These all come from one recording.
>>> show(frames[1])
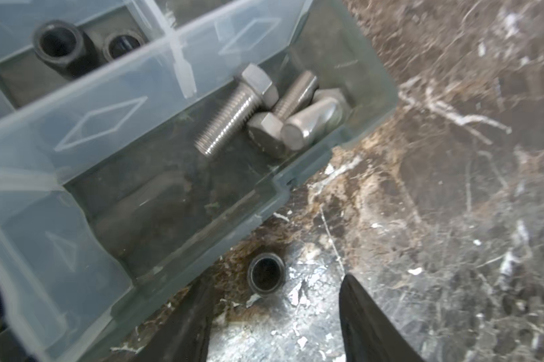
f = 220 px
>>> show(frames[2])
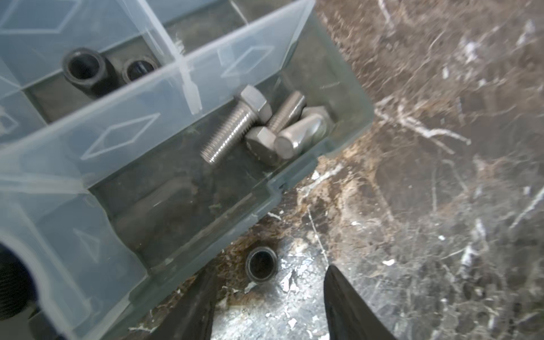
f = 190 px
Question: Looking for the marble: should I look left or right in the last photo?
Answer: Right.

